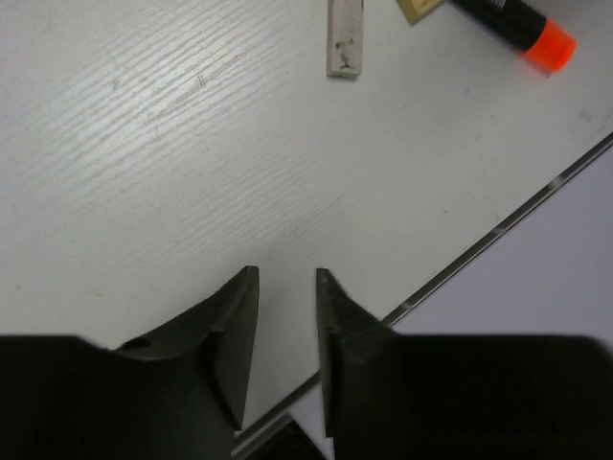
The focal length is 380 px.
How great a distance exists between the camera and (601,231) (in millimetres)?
318

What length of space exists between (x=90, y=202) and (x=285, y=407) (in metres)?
0.186

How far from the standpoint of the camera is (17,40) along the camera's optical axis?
19.9cm

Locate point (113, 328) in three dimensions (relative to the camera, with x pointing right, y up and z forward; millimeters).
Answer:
(-114, -58, 229)

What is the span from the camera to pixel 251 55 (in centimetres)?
23.0

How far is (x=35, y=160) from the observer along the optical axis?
0.207 m

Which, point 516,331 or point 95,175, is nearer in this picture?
point 95,175

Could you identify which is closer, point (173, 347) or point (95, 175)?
point (173, 347)

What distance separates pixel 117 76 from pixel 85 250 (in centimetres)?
10.2

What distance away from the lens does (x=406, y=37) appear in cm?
25.5

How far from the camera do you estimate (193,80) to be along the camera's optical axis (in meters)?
0.224

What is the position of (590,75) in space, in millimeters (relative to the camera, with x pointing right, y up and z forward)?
(234, 127, 299)

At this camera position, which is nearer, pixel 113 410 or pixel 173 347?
pixel 113 410

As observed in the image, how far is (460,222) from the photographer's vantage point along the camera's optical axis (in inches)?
11.17

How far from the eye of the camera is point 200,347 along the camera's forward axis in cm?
7.2

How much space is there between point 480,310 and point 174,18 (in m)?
0.296

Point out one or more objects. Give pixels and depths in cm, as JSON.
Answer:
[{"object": "grey eraser", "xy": [346, 36], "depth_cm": 23.4}]

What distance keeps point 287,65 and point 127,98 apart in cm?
9.8
